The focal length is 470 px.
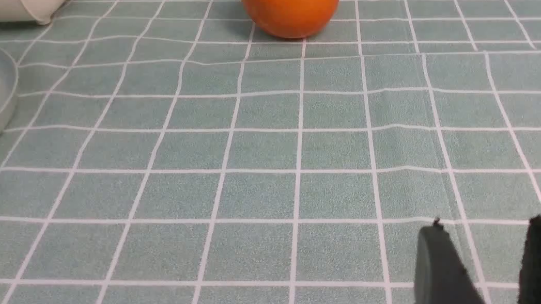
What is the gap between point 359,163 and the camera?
0.317 m

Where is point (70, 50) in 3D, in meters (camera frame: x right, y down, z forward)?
(-0.183, -0.093, 0.439)

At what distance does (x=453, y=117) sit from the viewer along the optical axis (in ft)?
1.131

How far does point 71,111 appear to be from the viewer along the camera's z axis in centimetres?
37.3

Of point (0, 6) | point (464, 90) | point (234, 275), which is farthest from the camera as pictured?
point (0, 6)

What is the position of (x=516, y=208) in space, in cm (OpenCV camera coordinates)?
(15.1, 3.5, 28.2)

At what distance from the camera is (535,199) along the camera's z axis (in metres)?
0.286

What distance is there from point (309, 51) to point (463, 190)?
7.65 inches

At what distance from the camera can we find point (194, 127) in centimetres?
35.2

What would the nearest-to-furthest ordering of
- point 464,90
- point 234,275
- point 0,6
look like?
point 234,275, point 464,90, point 0,6

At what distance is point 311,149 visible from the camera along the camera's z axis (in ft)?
1.078

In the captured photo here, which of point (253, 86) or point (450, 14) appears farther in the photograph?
point (450, 14)

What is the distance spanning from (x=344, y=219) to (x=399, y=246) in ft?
0.118

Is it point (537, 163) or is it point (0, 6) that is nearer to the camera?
point (537, 163)

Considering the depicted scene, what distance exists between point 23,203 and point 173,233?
0.102 metres

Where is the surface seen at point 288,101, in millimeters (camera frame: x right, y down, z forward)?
(14, -40, 369)

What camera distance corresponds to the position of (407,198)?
29.3 cm

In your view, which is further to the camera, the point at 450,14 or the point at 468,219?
the point at 450,14

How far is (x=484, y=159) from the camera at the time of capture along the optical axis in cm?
31.3

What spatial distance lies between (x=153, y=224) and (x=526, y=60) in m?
0.333

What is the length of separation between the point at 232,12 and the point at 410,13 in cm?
18.1

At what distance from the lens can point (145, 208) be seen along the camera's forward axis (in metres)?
0.298

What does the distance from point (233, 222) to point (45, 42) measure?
290 mm
